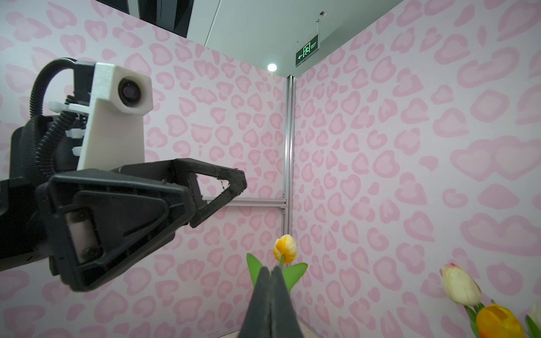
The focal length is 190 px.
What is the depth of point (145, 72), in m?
0.616
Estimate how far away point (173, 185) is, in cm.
10.1
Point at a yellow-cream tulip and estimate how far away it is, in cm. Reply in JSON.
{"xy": [461, 288], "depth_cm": 25.5}
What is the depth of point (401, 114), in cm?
50.3
